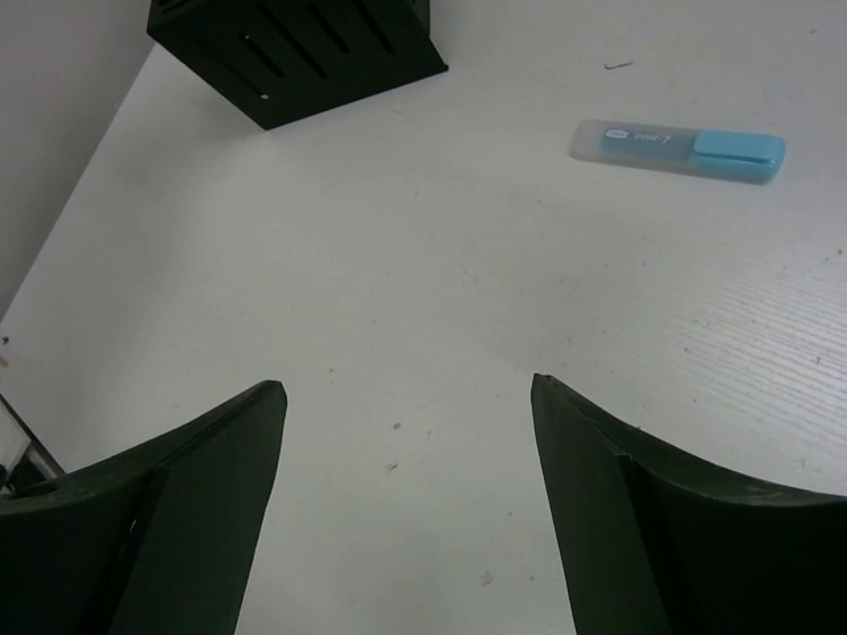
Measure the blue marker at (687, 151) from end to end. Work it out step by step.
True size ~ 11.8 cm
Endpoints: (574, 141), (782, 160)
Apparent size = sqrt((782 - 574)**2 + (160 - 141)**2) = 209 px
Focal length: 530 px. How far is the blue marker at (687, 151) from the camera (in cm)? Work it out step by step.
Distance = focal length * true size / apparent size = 530 * 11.8 / 209 = 29.9 cm
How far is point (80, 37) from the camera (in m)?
0.619
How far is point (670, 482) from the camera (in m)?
0.073
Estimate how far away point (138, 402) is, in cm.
47.0
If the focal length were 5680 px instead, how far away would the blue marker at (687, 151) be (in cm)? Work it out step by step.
Distance = focal length * true size / apparent size = 5680 * 11.8 / 209 = 320.7 cm
